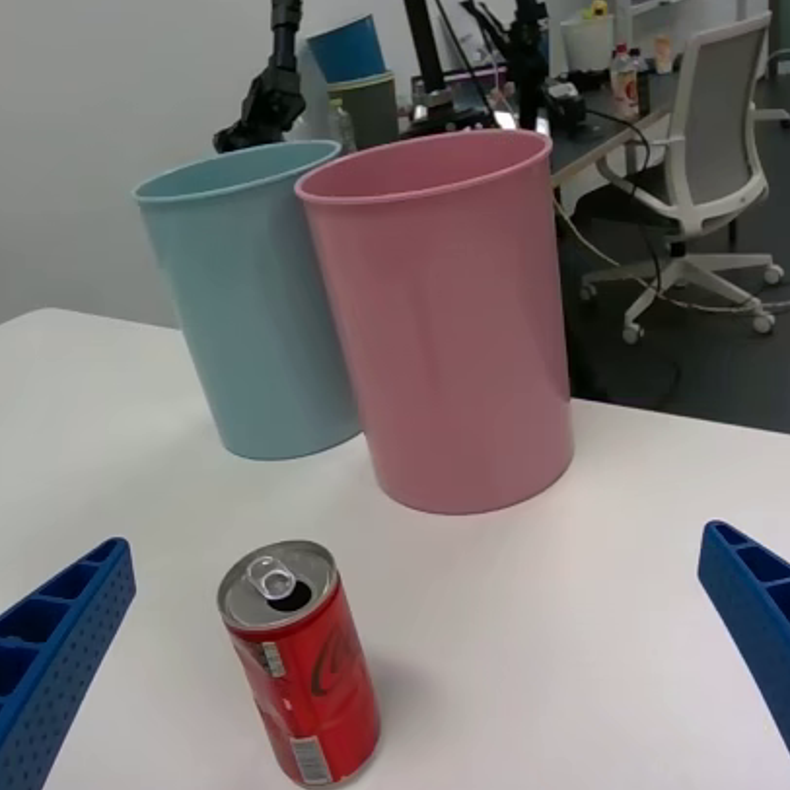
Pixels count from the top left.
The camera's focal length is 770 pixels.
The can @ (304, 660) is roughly 5.0 centimeters across.
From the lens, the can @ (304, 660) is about 31.4 centimeters away.
